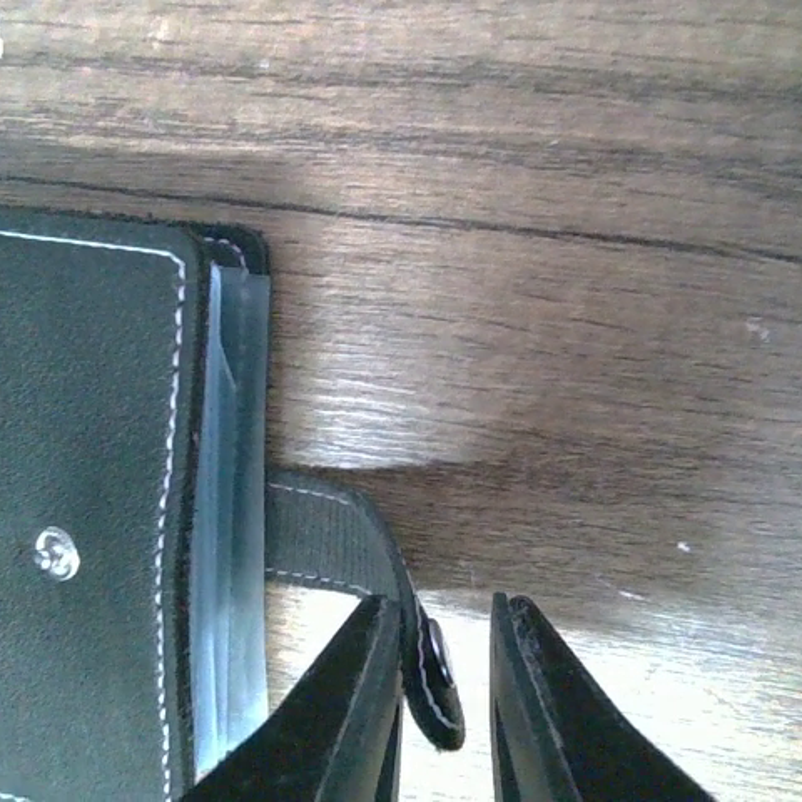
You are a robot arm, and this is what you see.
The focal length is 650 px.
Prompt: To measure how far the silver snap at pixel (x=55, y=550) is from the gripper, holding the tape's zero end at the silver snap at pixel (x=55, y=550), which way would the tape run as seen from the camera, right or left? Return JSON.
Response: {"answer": "right"}

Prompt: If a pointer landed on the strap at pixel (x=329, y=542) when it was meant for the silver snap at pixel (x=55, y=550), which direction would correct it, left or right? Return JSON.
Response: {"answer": "left"}

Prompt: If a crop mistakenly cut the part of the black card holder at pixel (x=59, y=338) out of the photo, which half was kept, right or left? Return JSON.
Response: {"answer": "right"}

